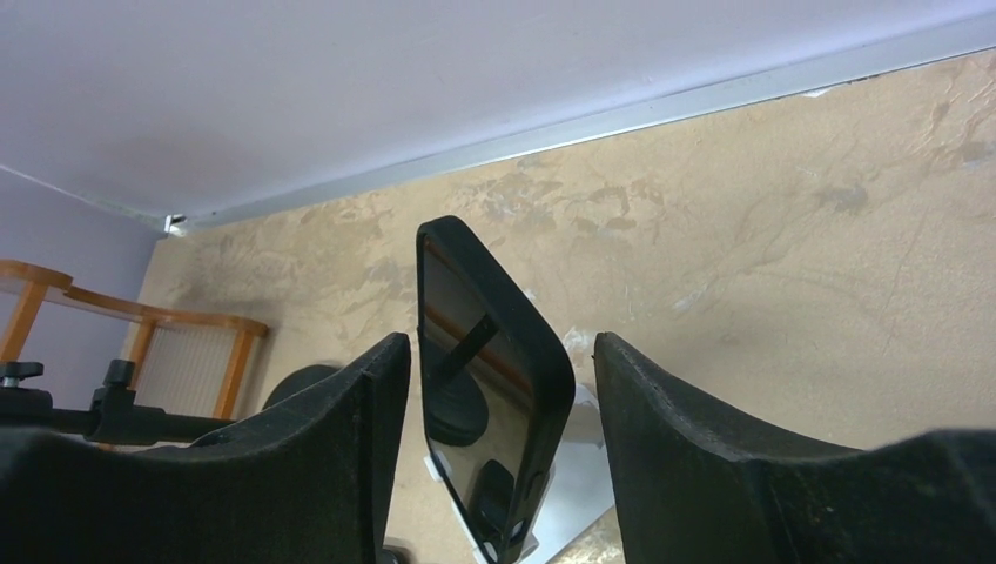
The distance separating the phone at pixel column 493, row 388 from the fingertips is 0.5 in.
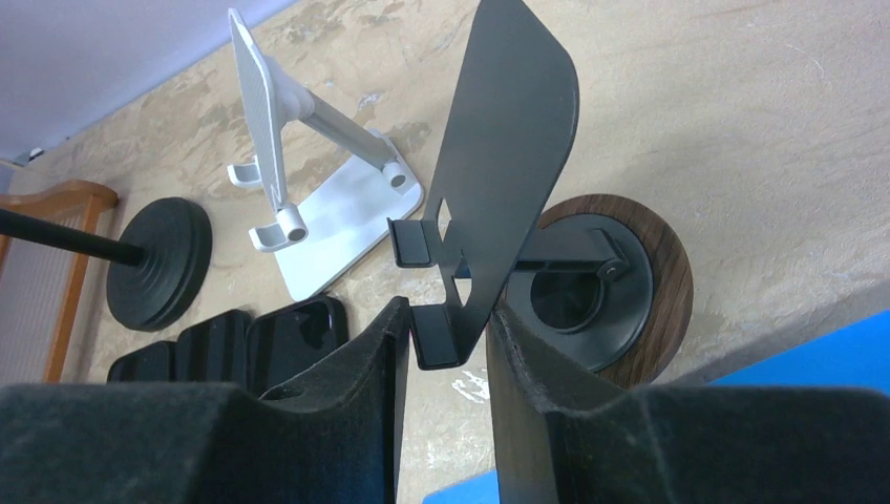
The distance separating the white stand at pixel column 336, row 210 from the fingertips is 6.7 in.
